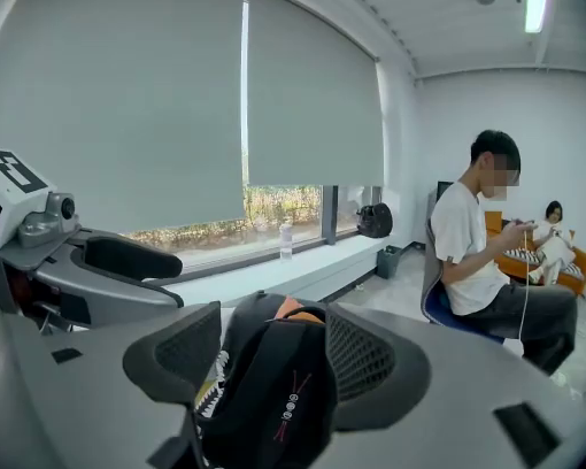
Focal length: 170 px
Input: I need to know: is the surface at column 147, row 273 nearer the camera than the surface at column 286, row 198 is?
Output: Yes
Input: Could you check if the surface at column 268, row 290 is closer to the camera than 1900 millimeters?
Output: Yes
Input: Camera distance of the surface at column 347, row 210 in mm?
Output: About 2104 millimeters.
Input: How far away does the surface at column 197, row 269 sit from the point where this was shot in mm?
Output: 1056 millimeters, roughly.
Input: Depth estimate for the surface at column 241, row 198, please. Report lengths in mm.
Output: Approximately 1021 millimeters.
Input: The surface at column 210, row 279 is less than 1400 millimeters from camera, true?
Output: Yes
